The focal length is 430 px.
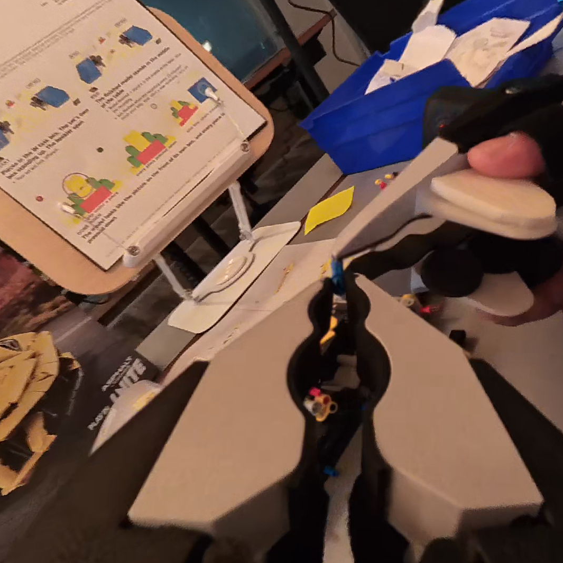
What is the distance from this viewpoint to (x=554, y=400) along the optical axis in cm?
20.0

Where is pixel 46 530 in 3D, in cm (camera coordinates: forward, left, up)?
(6.5, 3.3, -3.7)

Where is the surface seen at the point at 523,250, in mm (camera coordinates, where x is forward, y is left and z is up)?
(172, -106, 13)

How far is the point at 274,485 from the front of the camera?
66 mm

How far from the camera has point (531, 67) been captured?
0.473 metres

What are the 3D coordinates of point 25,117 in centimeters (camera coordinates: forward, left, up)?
(54.3, 27.2, 17.7)

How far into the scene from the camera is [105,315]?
11.993 ft

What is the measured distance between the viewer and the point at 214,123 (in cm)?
58.6

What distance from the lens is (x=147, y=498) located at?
6.8 cm

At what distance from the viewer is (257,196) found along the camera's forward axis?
3454mm

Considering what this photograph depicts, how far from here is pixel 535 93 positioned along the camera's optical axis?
0.536 ft

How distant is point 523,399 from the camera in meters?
0.077
